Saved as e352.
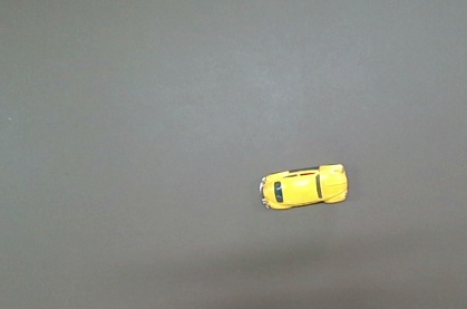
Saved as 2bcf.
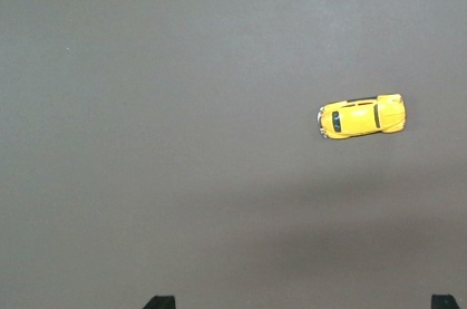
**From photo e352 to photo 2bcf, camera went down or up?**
down

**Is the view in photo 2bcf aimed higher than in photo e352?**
no

